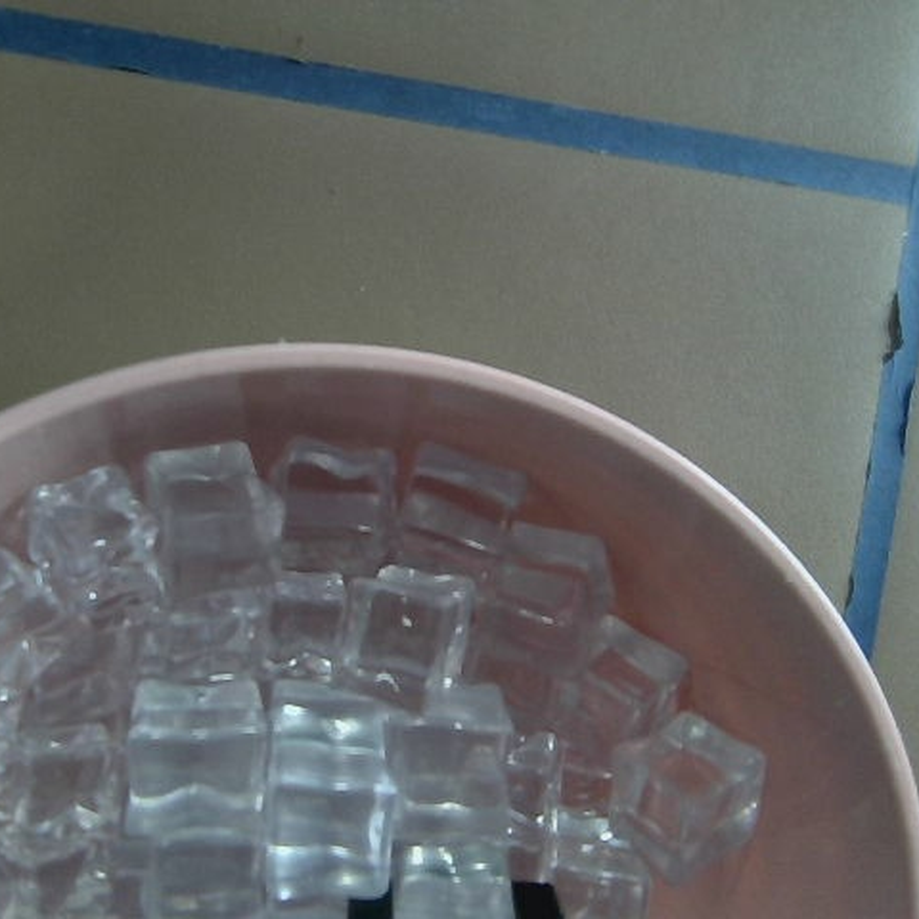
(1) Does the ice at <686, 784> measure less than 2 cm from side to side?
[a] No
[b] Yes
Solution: a
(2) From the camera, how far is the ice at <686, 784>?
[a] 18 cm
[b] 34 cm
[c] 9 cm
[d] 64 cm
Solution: a
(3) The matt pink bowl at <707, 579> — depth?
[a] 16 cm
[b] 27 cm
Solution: a
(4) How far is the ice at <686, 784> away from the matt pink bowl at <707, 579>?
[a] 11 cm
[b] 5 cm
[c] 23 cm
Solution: b
